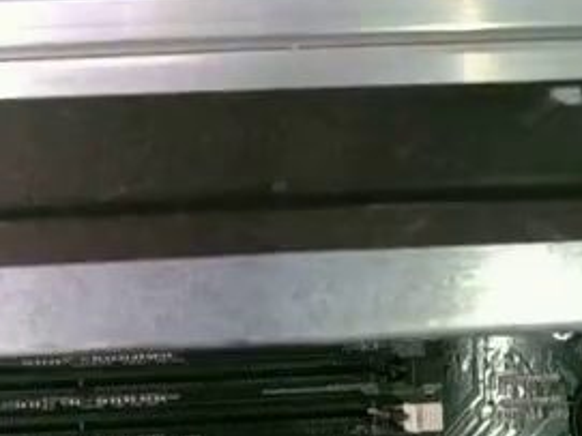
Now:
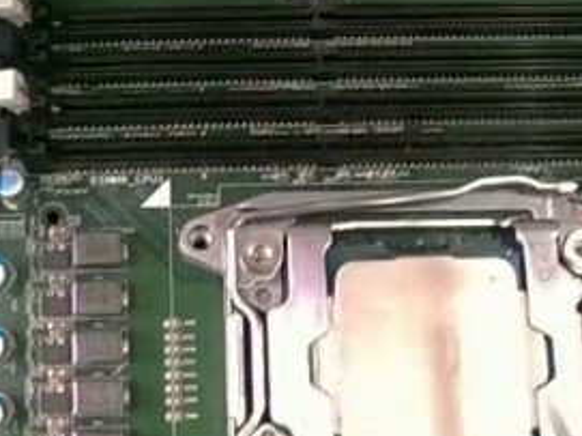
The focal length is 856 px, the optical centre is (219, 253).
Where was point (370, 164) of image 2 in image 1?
out of view
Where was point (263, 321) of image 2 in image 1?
out of view
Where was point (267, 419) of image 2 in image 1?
out of view
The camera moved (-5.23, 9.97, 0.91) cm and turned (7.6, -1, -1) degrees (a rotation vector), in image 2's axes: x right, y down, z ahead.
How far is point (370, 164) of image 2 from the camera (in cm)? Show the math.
In image 1: out of view, so can't triangulate
Depth by eye ~ 18.9 cm
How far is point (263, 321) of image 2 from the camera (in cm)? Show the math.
In image 1: out of view, so can't triangulate
Depth by eye ~ 17.8 cm
